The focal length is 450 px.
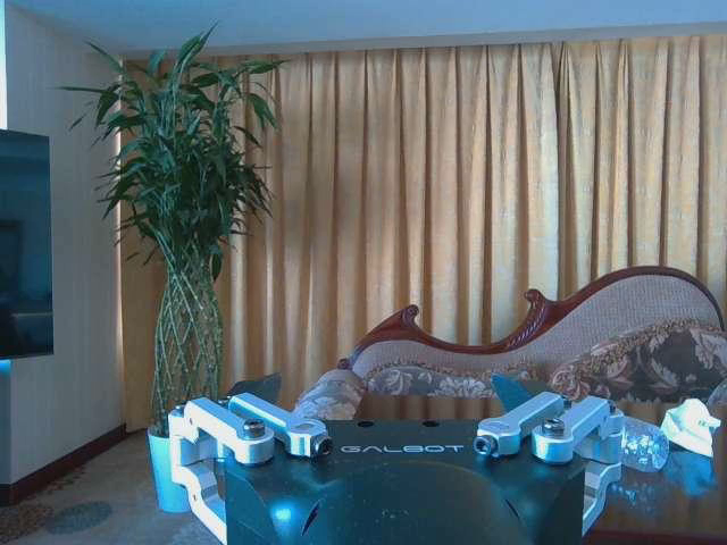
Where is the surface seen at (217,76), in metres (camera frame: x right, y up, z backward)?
(-0.667, 0.907, -1.999)

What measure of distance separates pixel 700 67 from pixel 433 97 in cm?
148.2

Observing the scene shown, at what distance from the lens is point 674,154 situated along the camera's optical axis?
250.3 centimetres

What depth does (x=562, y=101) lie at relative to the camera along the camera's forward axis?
8.334 ft

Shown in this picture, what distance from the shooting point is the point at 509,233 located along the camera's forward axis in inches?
100.50

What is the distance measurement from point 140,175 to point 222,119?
0.465 meters

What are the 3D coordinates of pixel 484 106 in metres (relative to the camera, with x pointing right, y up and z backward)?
(0.682, 0.993, -2.569)

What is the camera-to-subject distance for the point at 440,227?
2.603 metres

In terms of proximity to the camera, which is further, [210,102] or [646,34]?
[646,34]

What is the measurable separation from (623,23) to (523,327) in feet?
5.395

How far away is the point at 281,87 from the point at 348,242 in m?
1.014

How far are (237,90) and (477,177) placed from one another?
4.493 feet

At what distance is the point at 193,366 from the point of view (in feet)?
6.865

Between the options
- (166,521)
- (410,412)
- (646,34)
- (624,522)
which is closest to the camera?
(624,522)

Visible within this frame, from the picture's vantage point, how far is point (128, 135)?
256.2cm

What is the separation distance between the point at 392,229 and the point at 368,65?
0.983m

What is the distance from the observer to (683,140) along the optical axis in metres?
2.492

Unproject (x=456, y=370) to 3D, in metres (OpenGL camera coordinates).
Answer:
(0.381, -0.391, -1.891)

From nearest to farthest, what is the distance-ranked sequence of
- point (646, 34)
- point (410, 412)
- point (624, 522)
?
point (624, 522) < point (410, 412) < point (646, 34)

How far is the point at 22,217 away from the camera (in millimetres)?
1859

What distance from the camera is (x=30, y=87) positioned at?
6.960ft

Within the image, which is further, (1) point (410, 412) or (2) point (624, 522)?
(1) point (410, 412)

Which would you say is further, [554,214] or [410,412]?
[554,214]
